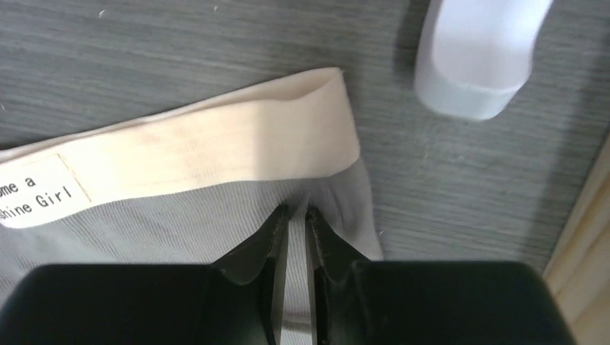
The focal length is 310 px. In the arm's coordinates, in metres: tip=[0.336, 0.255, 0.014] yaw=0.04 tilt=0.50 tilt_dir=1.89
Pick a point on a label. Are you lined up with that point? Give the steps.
Label: pixel (43, 195)
Going straight down, the gripper lands at: (295, 213)
Offset right in the picture ≈ -0.123 m
Offset up in the picture ≈ 0.008 m
Picture right, in the arm's axes = (cos(yaw), sin(yaw)) = (cos(0.04), sin(0.04)) = (0.999, 0.040)
Picture up, in the arm's axes = (-sin(yaw), cos(yaw)) = (-0.040, 0.999)
Move = offset right × picture right + offset up × picture up = -0.123 × (0.999, 0.040) + 0.008 × (-0.040, 0.999) = (-0.123, 0.003) m
Target = tip + move = (0.336, 0.255) + (-0.123, 0.003) = (0.213, 0.258) m
Distance to move = √((-0.123)² + 0.003²) = 0.123 m
Lined up (within 0.02 m)? 0.123 ≥ 0.02, so no
